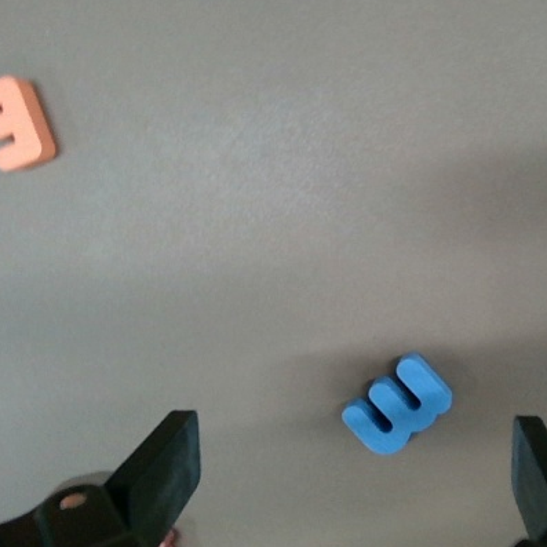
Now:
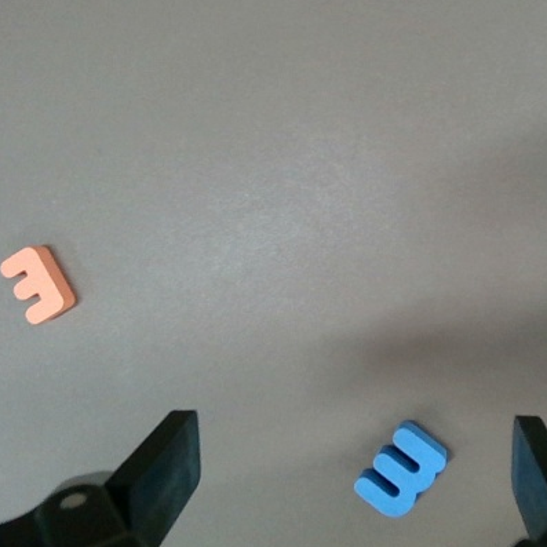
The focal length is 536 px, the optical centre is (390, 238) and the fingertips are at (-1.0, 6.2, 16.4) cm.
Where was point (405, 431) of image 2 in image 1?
[412, 363]
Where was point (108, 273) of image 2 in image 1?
[98, 128]
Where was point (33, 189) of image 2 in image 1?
[24, 10]
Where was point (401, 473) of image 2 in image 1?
[398, 408]
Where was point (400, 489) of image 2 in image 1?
[393, 425]
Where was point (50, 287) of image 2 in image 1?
[28, 130]
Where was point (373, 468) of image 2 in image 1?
[367, 398]
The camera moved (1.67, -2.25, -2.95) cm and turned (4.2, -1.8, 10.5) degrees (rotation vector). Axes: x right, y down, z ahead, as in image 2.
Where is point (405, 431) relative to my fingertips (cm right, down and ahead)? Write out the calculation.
In image 1: (412, 363)
Lens distortion: small
Corrected for the turn = (412, 363) rotated by (-4.2, 1.8, -10.5) degrees = (456, 398)
Shift in x = 456 - 405 = 51 px
Pixels from centre = 456 - 390 = 66 px
Depth = (focal length · move right - pixels from centre · move ahead) / shift = (536 · 1.67 - 66 · (-2.95)) / 51 = (895.12 - (-194.7)) / 51 = 1089.82 / 51 = 21.4 cm
Right of the camera = (x - centre x) · depth / focal length = (405 - 390) · 21.4 / 536 = 0.6 cm
Down from the camera = (y - centre y) · depth / focal length = (431 - 238) · 21.4 / 536 = 7.7 cm
Offset = (right, down, depth) - fingertips = (0.6, 7.7, 21.4) - (-1.0, 6.2, 16.4) = (1.6, 1.5, 5.0) cm
Would closing now pinch that exact spot? no
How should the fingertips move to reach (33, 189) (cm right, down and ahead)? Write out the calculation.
In image 1: (24, 10)
Lens distortion: small
Corrected for the turn = (24, 10) rotated by (-4.2, 1.8, -10.5) degrees = (26, 124)
Shift in y = 124 - 189 = -65 px
Pixels from centre = 124 - 238 = -114 px
Depth = (focal length · move down - pixels from centre · move ahead) / shift = (536 · (-2.25) - (-114) · (-2.95)) / (-65) = (-1206 - 336.3) / (-65) = -1542.3 / (-65) = 23.7 cm
Right of the camera = (x - centre x) · depth / focal length = (33 - 390) · 23.7 / 536 = -15.8 cm
Down from the camera = (y - centre y) · depth / focal length = (189 - 238) · 23.7 / 536 = -2.2 cm
Offset = (right, down, depth) - fingertips = (-15.8, -2.2, 23.7) - (-1.0, 6.2, 16.4) = (-14.8, -8.4, 7.3) cm
Would closing now pinch that exact spot? no
